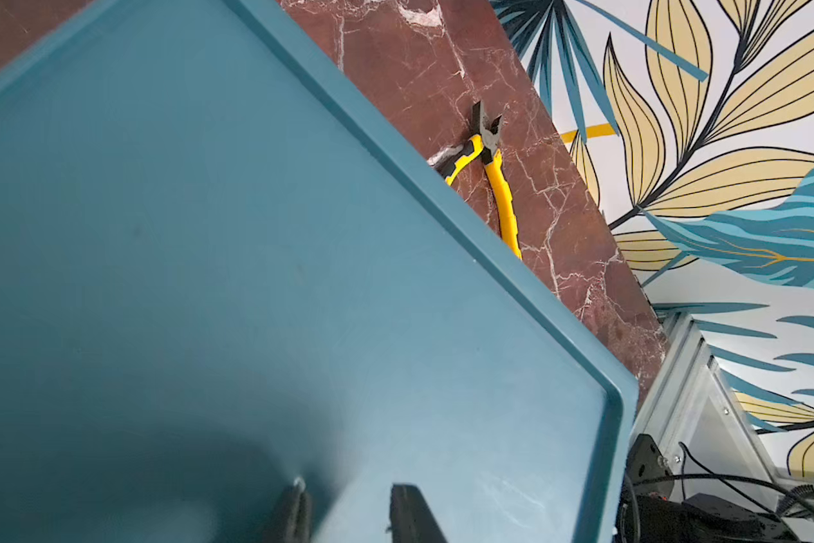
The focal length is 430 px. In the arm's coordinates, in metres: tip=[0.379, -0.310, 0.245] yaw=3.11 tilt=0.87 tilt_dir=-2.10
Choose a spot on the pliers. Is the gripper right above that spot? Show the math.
Pliers: at (484, 143)
Spot straight below the gripper: (331, 495)
Gap right in the picture ≈ 0.287 m
Gap up in the picture ≈ 0.262 m
Picture right, in the arm's axes = (cos(yaw), sin(yaw)) = (cos(3.11), sin(3.11)) = (-1.000, 0.032)
Picture up, in the arm's axes = (-sin(yaw), cos(yaw)) = (-0.032, -1.000)
Move = gap right · picture right + gap up · picture up = 0.287 · (-1.000, 0.032) + 0.262 · (-0.032, -1.000) = (-0.295, -0.253) m
Goal = tip + move = (0.379, -0.310) + (-0.295, -0.253) = (0.084, -0.563) m
Length of the move = √((-0.295)² + (-0.253)²) = 0.389 m
Lined up (within 0.02 m)? 0.389 ≥ 0.02, so no
